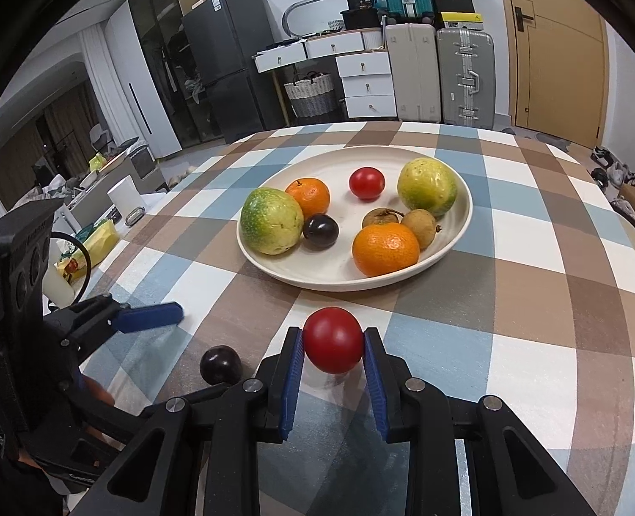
> Is there a plum in view?
yes
> Between the cream plate at (459, 230) and the point at (389, 53), what's closest to the camera?
cream plate at (459, 230)
> The point at (162, 383) or the point at (499, 119), farther from camera?
point at (499, 119)
> Would you say the red tomato at (333, 346) lies more than 2 in from where the camera is?
yes
> How far is the point at (204, 67) from me, looking through this camera, in inches?
69.8
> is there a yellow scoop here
no
